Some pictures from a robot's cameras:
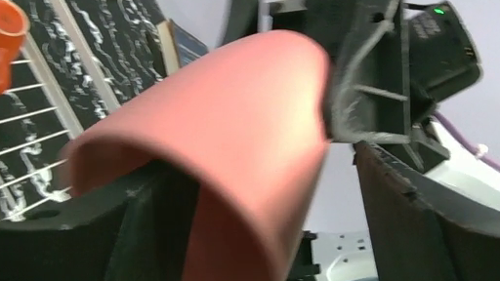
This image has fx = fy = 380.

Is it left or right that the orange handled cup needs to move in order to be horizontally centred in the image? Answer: right
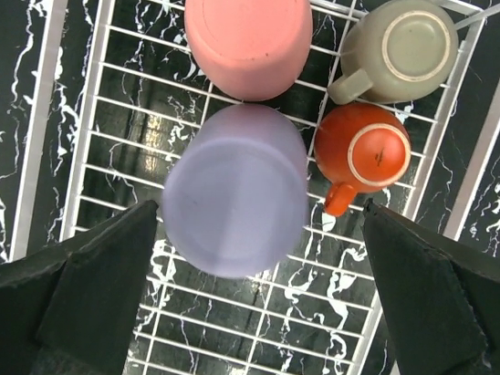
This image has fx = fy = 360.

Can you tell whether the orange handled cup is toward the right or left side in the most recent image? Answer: right
